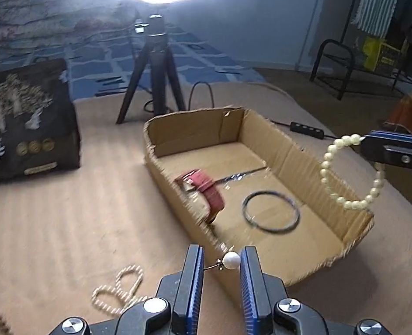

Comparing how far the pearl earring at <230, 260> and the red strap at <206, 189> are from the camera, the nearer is the pearl earring.
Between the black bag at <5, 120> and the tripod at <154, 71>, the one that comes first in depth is the black bag.
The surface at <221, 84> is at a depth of 62cm.
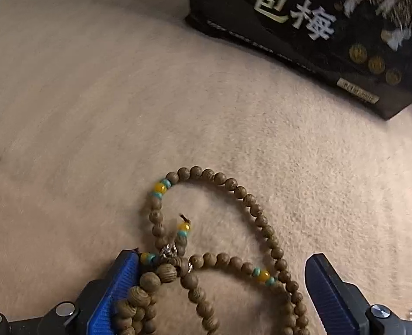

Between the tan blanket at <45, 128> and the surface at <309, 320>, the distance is 18cm.
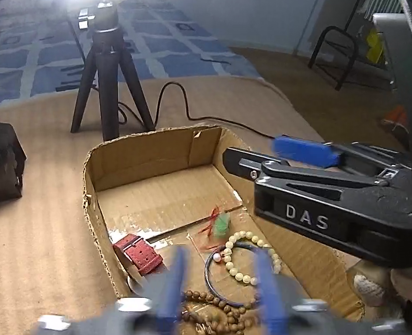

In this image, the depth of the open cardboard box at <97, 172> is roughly 27cm.
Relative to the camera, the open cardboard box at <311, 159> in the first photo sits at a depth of 32cm.
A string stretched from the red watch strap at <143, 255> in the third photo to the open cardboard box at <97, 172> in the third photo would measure 12cm.
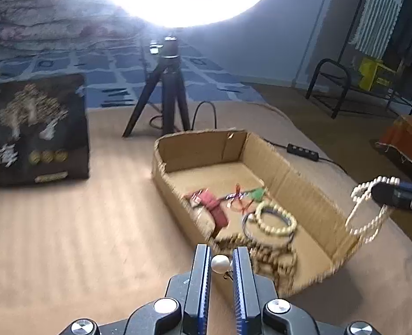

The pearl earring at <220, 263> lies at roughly 12cm from the camera.
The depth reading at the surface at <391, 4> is 142cm.
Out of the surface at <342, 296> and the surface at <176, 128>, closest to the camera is the surface at <342, 296>.
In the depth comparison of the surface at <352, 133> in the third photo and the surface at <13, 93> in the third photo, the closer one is the surface at <13, 93> in the third photo.
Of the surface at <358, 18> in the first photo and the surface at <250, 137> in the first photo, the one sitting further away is the surface at <358, 18> in the first photo.
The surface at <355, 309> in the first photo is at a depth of 22cm.
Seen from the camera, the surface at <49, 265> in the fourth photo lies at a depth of 24cm.
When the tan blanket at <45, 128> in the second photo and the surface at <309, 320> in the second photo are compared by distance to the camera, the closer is the surface at <309, 320> in the second photo.
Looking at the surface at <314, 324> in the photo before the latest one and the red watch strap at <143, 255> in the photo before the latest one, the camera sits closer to the surface at <314, 324> in the photo before the latest one.
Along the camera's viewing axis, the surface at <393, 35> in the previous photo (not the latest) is 7cm out.
